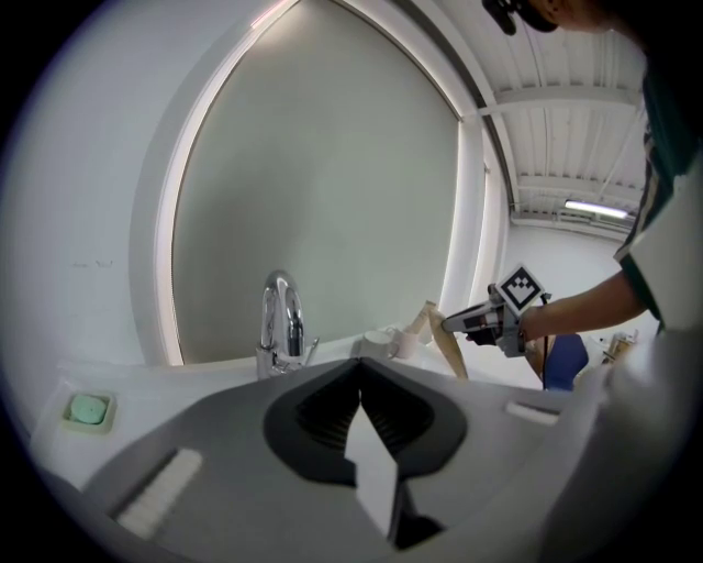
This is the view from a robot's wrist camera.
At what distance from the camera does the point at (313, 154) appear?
43.6 cm.
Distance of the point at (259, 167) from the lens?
35.9 cm.
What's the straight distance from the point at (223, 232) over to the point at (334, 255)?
33.9 cm.
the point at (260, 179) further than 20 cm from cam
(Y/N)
Y.
